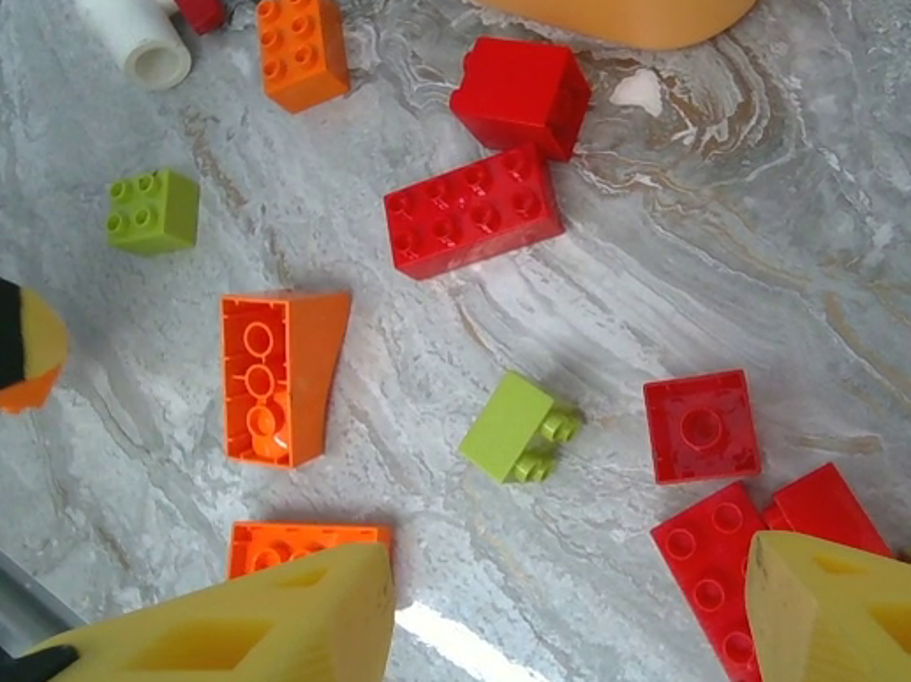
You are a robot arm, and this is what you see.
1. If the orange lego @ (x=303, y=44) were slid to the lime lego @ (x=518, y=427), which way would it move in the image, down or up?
Down
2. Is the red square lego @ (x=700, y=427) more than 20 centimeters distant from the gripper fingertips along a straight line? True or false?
False
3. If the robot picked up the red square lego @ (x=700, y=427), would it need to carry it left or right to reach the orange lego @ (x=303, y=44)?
Left
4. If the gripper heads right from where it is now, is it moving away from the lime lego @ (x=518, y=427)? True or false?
True
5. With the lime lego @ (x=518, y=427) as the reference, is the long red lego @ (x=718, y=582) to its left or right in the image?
Right
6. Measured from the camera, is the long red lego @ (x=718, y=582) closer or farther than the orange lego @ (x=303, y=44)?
Closer
